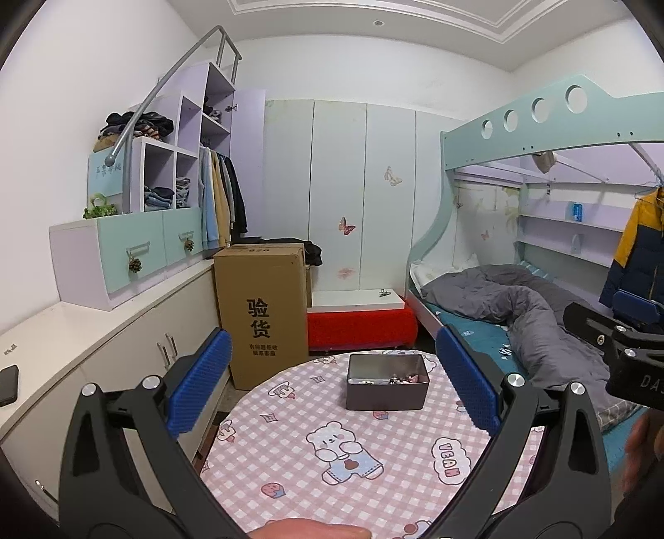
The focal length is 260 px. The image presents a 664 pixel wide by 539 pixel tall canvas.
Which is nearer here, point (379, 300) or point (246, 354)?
point (246, 354)

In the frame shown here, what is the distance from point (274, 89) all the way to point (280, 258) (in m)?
1.388

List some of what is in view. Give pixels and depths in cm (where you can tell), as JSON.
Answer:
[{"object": "grey duvet", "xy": [530, 306], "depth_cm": 92.5}, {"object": "dark grey metal box", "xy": [386, 385], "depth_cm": 37.8}, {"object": "pink checked cloth", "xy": [340, 456], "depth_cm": 29.3}, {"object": "tall cardboard carton", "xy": [264, 310], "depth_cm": 121.5}, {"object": "phone", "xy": [8, 384]}, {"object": "red bench", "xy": [360, 328], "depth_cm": 164.5}]

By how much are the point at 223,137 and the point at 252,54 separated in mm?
817

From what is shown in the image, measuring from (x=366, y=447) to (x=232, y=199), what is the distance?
151.0cm

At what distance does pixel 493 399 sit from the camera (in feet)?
0.195

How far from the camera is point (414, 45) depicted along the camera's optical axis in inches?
62.61

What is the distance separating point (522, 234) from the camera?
74.72 inches

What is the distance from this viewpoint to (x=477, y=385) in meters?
0.070

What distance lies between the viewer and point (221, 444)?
11.47 inches

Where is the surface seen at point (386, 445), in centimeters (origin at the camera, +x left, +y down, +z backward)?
(-8.1, 29.2, -31.0)

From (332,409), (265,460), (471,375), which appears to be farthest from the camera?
(332,409)

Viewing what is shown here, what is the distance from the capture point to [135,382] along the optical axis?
51.1 cm

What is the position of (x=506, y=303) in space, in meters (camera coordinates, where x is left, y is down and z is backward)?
(-0.923, 0.253, -1.128)

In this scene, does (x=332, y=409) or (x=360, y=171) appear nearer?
(x=332, y=409)

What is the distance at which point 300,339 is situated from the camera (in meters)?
1.277

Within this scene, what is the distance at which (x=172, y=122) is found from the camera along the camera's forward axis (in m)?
0.853

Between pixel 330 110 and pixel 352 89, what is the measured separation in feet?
0.851
